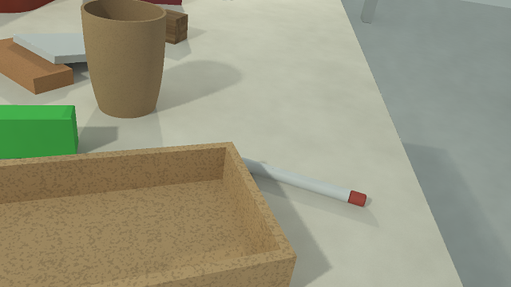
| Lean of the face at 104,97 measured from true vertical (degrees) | 10 |
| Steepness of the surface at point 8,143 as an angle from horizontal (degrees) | 90 |
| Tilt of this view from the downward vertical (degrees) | 58 |
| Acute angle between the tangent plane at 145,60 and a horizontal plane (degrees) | 87 |
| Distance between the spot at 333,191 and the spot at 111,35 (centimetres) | 19.2 |
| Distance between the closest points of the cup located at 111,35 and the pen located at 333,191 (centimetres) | 7.9 |
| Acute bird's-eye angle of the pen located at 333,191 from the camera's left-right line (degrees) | 18 |
